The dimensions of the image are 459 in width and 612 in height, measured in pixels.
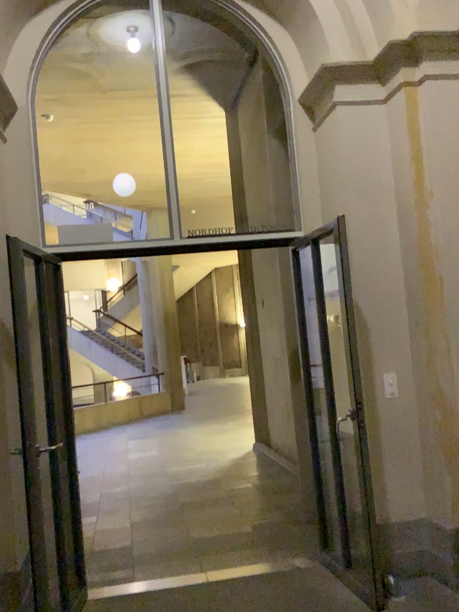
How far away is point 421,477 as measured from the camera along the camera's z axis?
3680 millimetres

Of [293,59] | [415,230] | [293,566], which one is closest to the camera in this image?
[415,230]

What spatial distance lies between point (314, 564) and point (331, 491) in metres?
0.46

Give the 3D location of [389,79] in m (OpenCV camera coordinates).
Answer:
(0.96, -1.35, 3.73)

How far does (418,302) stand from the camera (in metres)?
3.72

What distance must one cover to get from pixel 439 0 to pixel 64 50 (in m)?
2.75

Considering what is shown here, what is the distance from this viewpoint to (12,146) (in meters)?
3.76

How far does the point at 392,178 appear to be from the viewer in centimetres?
375

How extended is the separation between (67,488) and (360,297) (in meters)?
2.09

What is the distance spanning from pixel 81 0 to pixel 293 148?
1788 mm

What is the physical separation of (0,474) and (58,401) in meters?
0.49

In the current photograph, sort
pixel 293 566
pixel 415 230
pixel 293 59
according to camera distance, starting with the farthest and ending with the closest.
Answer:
pixel 293 59 > pixel 293 566 > pixel 415 230

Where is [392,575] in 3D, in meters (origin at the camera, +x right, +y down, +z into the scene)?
(0.96, 1.59, 3.68)

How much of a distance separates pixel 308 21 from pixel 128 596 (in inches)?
146

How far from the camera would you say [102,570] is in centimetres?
408

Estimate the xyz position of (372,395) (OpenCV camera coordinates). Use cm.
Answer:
(82, 52, 358)

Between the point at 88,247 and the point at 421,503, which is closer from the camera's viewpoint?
the point at 421,503

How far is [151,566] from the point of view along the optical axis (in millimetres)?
4084

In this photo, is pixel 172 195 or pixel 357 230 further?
pixel 172 195

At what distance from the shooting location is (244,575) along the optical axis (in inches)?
151

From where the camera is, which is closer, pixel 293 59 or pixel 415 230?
pixel 415 230

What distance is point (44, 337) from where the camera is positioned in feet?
11.5

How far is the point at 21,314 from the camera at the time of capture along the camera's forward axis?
138 inches
